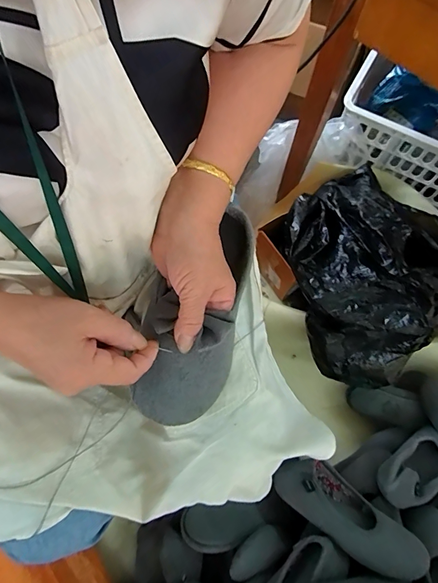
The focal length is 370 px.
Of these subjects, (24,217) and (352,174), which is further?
(352,174)

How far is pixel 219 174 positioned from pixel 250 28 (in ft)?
0.353

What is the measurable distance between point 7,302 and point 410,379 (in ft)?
2.669

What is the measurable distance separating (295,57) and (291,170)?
1.771ft

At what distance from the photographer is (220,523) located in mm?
598

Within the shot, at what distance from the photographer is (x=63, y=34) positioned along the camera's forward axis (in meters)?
0.160

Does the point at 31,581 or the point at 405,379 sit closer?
the point at 31,581

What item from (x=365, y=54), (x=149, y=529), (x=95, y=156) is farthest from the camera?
(x=365, y=54)

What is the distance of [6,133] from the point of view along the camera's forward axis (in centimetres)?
20.0

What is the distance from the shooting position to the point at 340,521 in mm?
550

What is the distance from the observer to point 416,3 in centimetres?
44.6

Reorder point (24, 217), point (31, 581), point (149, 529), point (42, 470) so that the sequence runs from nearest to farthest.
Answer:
point (24, 217)
point (42, 470)
point (31, 581)
point (149, 529)

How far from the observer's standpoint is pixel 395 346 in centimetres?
64.9

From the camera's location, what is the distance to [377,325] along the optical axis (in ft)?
2.088

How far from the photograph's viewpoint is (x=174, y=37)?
0.630 ft

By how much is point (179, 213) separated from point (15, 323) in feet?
0.505

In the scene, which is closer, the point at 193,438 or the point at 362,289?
the point at 193,438

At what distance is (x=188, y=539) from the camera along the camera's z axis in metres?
0.604

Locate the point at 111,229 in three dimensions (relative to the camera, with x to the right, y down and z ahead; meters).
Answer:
(-0.084, -0.048, 0.286)

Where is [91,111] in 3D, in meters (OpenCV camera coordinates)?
(-0.067, -0.094, 0.192)

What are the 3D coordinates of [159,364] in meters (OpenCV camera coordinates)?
(-0.055, 0.067, 0.338)

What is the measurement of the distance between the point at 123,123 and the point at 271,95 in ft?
0.580

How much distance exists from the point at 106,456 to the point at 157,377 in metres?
0.123
